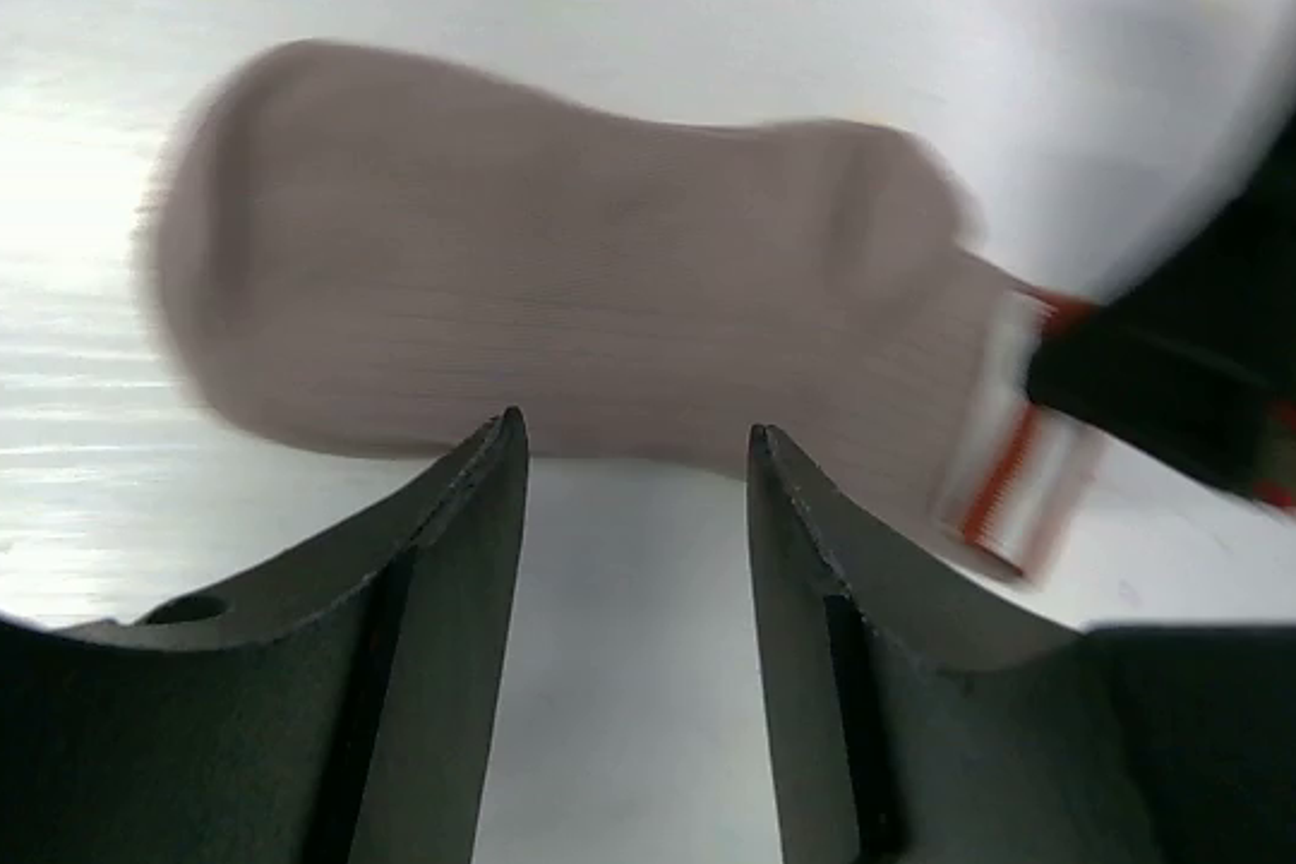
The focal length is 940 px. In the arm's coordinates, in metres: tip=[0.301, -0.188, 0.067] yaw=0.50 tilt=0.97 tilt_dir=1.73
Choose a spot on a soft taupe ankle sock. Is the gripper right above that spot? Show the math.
Soft taupe ankle sock: at (406, 246)
Where the gripper would land: (520, 411)
Error right in the image: about -0.026 m
Error up in the image: about 0.034 m
Image right, in the arm's axes = (cos(yaw), sin(yaw)) = (cos(0.50), sin(0.50)) = (0.878, 0.479)
Image up, in the arm's axes = (-sin(yaw), cos(yaw)) = (-0.479, 0.878)
Move = error right * image right + error up * image up = -0.026 * (0.878, 0.479) + 0.034 * (-0.479, 0.878) = (-0.039, 0.017) m
Target = tip + move = (0.301, -0.188) + (-0.039, 0.017) = (0.262, -0.171) m
Distance to move = sqrt((-0.039)^2 + 0.017^2) = 0.043 m
Lined up (within 0.02 m)? 0.043 >= 0.02, so no
